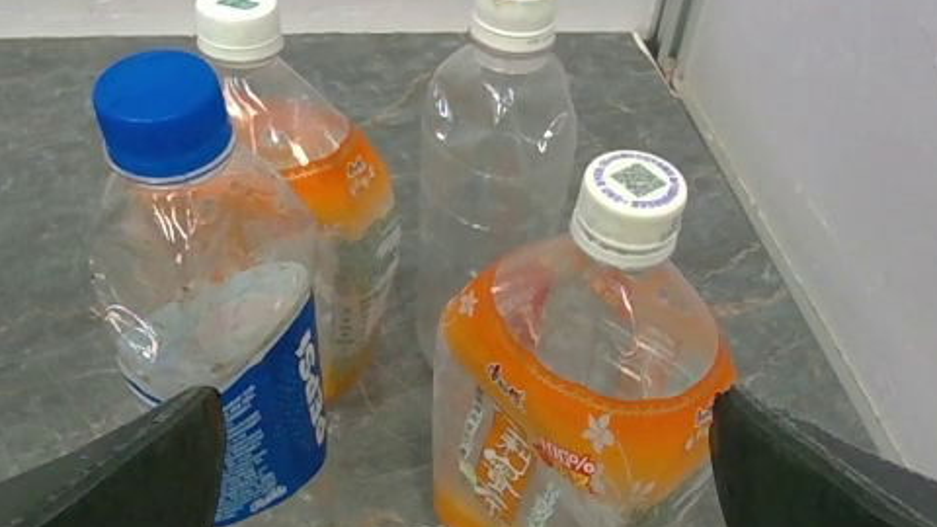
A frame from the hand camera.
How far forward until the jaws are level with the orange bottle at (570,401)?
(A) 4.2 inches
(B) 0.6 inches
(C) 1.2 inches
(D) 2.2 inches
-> D
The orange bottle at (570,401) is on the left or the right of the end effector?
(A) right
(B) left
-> A
